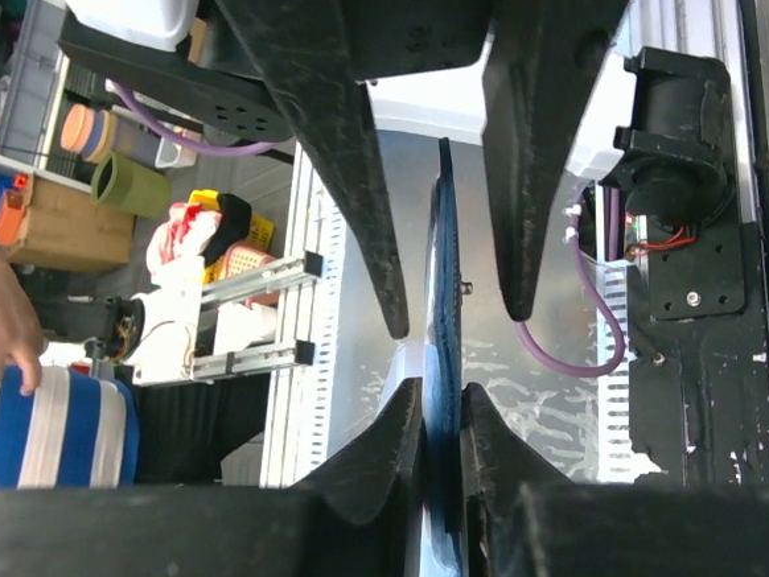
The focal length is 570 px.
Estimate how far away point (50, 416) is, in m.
0.871
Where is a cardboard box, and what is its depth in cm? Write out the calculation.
Location: (74, 234)
Edge pixels: (64, 270), (86, 193)
Span in pixels = sqrt((86 - 64)^2 + (270 - 193)^2) = 80 px
True span: about 43.5 cm
Distance from the camera = focal length * true span / span in pixels = 570 * 43.5 / 80 = 309.9 cm
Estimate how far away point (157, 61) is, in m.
0.300
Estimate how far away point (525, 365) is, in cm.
52.0
